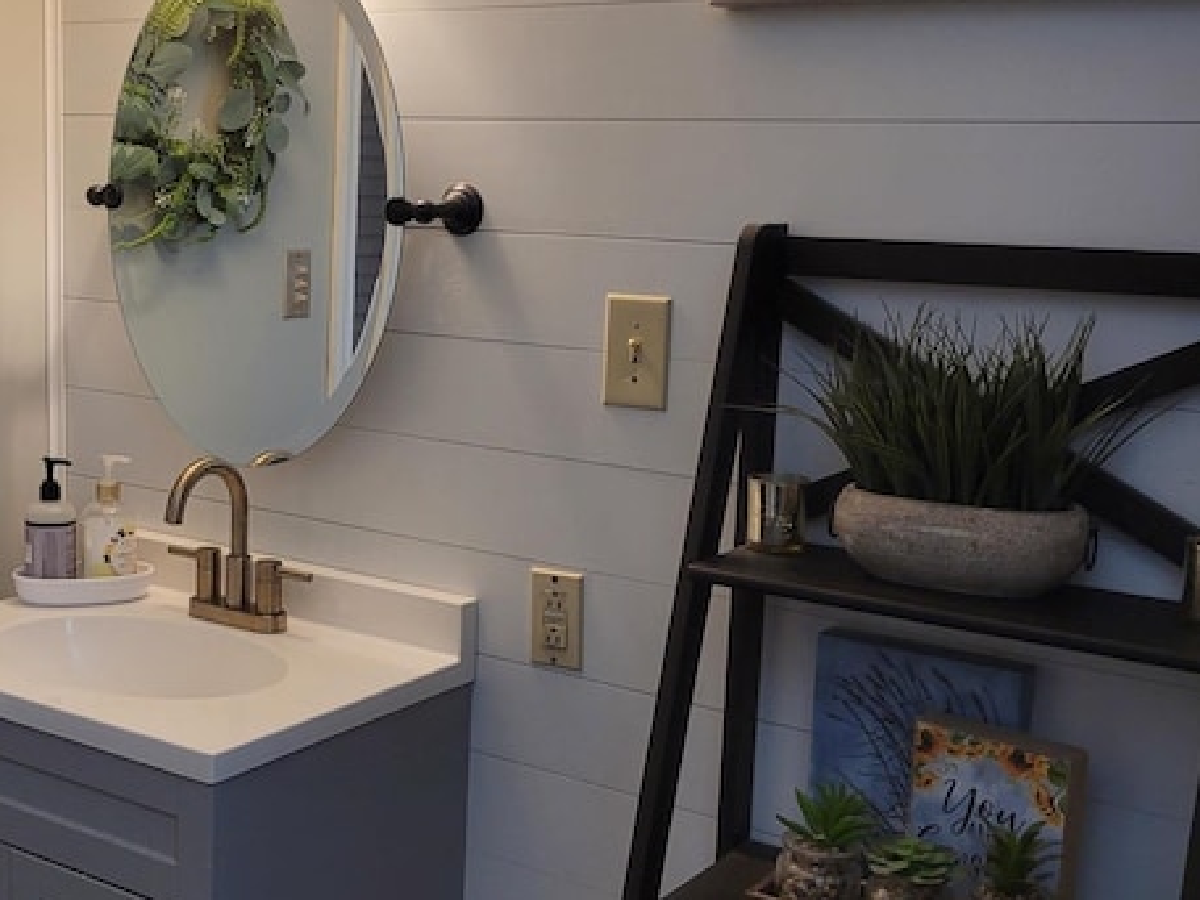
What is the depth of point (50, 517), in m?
2.250
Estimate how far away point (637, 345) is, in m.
1.869
